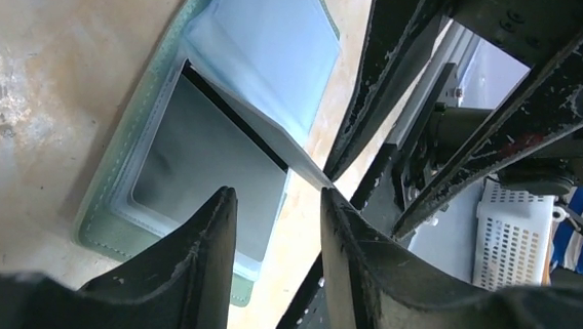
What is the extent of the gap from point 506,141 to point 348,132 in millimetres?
49

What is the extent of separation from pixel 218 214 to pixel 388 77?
67mm

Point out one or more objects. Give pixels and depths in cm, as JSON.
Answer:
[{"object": "dark pocket", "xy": [194, 156], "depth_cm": 15.8}]

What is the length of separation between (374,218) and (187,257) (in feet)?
0.930

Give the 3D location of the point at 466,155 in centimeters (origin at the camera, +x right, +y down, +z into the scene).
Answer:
(5.1, -0.3, 13.2)

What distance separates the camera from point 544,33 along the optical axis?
0.136 m

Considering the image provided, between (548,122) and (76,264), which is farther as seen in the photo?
(76,264)

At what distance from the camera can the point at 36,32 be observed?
0.113 metres

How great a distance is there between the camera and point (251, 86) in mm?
183

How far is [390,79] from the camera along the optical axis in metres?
0.138

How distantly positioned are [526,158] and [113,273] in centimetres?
37.8

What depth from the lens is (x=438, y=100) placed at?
452mm

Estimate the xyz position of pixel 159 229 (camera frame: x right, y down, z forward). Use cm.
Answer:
(-4.5, 2.2, 14.9)

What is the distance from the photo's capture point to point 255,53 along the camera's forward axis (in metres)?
0.181

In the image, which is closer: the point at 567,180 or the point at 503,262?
the point at 567,180

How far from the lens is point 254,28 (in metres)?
0.177

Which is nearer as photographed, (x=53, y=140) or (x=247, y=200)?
(x=53, y=140)

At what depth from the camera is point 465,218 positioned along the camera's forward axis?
0.710 metres
